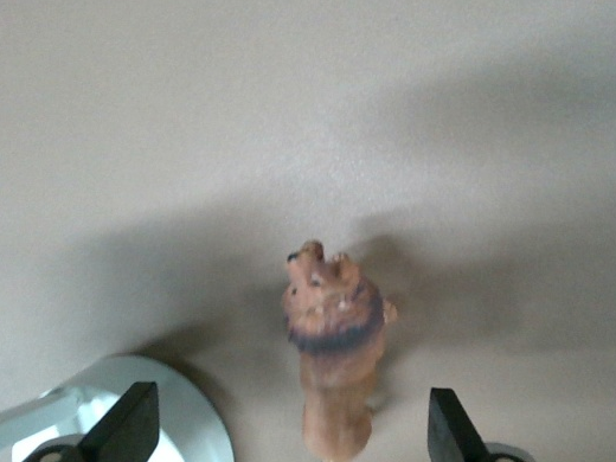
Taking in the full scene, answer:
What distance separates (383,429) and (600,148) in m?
0.16

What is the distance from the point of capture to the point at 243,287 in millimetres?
232

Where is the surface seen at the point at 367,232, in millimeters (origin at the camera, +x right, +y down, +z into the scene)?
(27, 1, 208)

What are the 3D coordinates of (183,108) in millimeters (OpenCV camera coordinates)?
(-61, -60, 227)

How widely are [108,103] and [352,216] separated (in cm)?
14.0

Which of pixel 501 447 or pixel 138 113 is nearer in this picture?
pixel 501 447

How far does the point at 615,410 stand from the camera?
18.6cm

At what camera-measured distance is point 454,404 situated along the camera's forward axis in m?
0.13

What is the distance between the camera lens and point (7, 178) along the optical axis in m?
0.27

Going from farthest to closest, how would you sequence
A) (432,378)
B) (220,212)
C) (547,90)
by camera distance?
1. (220,212)
2. (432,378)
3. (547,90)

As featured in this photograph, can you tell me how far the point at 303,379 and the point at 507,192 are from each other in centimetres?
11.1

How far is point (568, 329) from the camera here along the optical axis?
0.19 meters

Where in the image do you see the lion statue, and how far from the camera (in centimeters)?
[334, 370], 15.3 centimeters

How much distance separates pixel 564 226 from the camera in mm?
182

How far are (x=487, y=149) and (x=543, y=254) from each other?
1.93 inches

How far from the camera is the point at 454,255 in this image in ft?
0.65

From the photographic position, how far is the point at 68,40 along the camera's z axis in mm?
241

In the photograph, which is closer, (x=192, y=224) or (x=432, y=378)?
(x=432, y=378)
